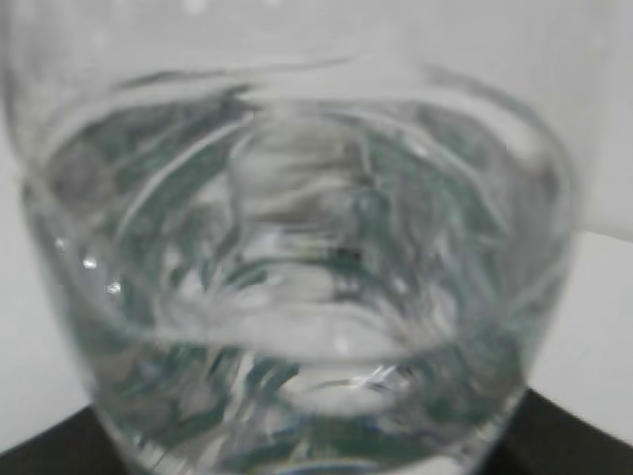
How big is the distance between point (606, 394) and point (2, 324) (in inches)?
20.43

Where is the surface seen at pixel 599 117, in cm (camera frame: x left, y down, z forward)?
(-27.5, -9.9, 47.9)

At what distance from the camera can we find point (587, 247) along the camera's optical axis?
519 mm

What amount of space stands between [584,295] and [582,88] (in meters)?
0.20

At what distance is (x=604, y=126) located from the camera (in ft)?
1.58

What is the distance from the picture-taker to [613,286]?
474mm

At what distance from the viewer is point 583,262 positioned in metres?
0.50

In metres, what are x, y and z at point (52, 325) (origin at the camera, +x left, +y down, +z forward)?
(0.240, 0.096, 0.443)

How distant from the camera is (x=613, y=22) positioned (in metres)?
0.43

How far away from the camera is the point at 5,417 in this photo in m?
0.37

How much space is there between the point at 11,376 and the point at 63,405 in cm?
6.0

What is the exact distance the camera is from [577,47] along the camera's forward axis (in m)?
0.45

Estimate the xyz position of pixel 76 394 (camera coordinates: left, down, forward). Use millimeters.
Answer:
(192, 139, 388)

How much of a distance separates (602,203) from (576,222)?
0.04 metres

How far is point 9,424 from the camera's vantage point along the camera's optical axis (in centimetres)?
36.8

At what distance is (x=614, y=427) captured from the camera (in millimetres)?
360

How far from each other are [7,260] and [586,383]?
561 millimetres

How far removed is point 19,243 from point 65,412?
0.24 m
